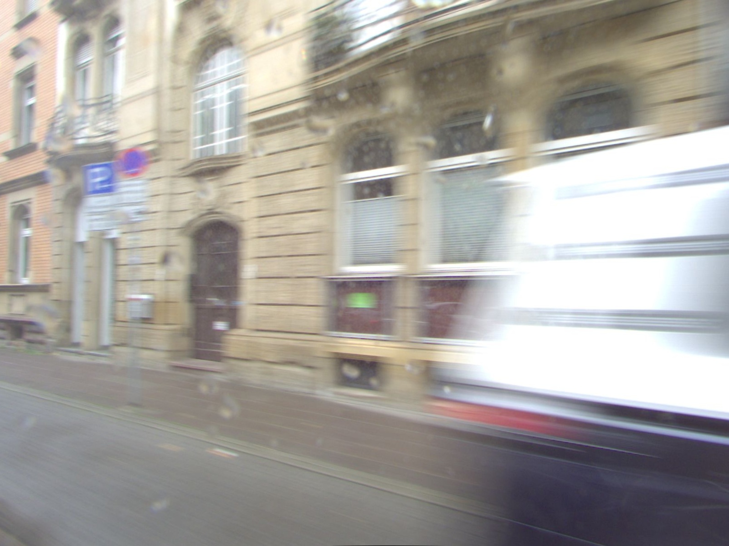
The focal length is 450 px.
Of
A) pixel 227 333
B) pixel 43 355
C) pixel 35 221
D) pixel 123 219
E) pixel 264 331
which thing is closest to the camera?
pixel 123 219

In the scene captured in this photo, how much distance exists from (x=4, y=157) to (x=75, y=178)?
449 cm

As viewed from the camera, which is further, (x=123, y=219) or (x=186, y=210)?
(x=186, y=210)

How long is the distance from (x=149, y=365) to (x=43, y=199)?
611 cm

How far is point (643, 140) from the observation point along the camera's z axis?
3.35ft

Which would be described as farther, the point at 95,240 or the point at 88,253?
the point at 88,253

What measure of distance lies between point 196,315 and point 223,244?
1.45 metres

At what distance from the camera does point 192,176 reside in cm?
849

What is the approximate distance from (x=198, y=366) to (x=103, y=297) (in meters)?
4.00

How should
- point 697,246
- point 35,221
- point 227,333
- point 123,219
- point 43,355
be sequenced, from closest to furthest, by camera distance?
point 697,246 → point 123,219 → point 227,333 → point 43,355 → point 35,221

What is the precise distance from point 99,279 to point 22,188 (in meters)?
4.48

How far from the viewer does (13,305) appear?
1233cm

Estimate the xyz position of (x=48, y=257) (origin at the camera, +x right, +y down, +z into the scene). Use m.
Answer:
(-7.69, -0.35, 11.26)

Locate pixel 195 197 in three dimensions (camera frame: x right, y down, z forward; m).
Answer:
(-3.10, -1.34, 8.38)

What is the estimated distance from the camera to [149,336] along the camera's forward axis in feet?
28.0

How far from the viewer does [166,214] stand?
8.63m

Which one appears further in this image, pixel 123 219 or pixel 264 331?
pixel 264 331

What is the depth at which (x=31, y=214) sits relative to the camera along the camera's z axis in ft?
40.8

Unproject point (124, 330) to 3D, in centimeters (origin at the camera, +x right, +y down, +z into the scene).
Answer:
(-473, 109, 903)

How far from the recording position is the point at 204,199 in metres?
8.21

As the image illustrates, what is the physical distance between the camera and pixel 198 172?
8.36m

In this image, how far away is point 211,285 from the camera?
8.32m

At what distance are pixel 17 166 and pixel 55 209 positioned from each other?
9.31 ft
